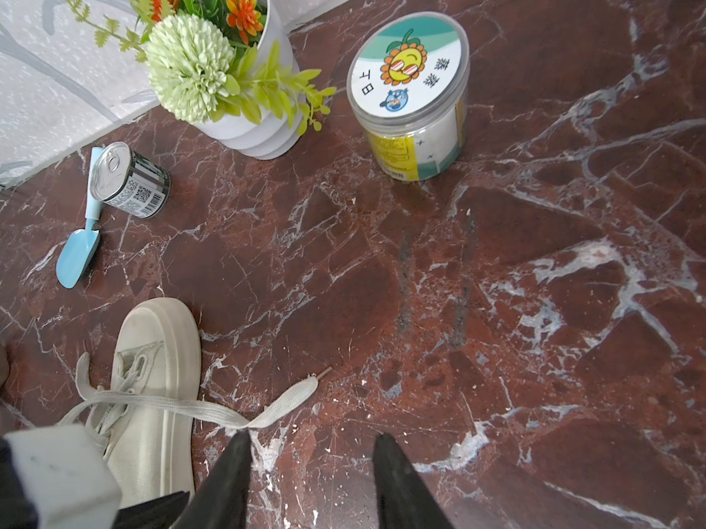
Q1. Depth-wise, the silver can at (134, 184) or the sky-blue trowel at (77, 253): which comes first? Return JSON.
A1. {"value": "silver can"}

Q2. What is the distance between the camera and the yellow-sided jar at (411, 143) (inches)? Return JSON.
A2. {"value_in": 9.9}

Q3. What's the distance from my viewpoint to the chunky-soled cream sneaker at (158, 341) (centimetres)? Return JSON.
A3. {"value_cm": 29.9}

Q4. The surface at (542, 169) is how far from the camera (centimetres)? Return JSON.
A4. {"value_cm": 27.7}

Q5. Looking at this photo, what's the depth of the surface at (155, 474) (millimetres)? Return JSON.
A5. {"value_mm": 267}

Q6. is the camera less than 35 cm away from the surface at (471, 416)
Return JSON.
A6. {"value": true}

